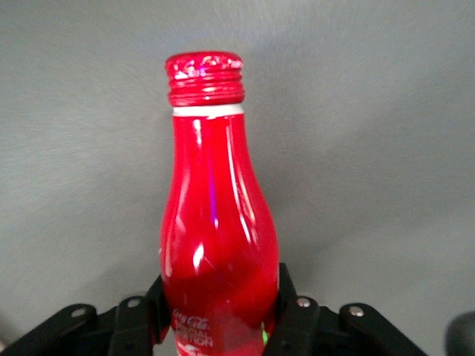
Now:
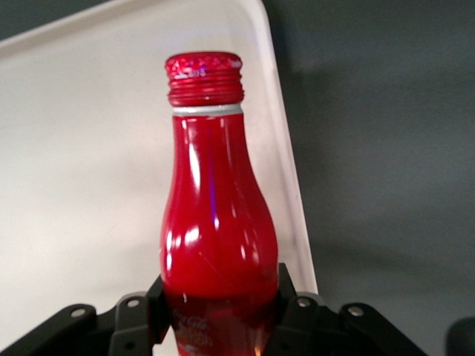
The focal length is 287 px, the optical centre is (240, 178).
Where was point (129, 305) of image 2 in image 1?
on the gripper
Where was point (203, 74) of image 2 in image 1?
moved
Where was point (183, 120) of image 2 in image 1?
moved
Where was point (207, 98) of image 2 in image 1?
moved
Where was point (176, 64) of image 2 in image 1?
moved
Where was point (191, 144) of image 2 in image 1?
moved
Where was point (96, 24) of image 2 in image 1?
out of view
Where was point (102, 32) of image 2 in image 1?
out of view
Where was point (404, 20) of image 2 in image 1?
out of view
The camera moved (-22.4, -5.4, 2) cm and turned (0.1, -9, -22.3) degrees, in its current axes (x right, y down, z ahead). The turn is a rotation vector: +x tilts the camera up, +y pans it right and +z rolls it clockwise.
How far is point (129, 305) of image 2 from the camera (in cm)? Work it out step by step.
In image 1: it moves with the camera, so can't triangulate
Depth by eye ≈ 10.6 cm
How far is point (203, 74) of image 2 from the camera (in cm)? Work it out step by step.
In image 1: it moved, so can't triangulate
Depth by eye ≈ 9.7 cm
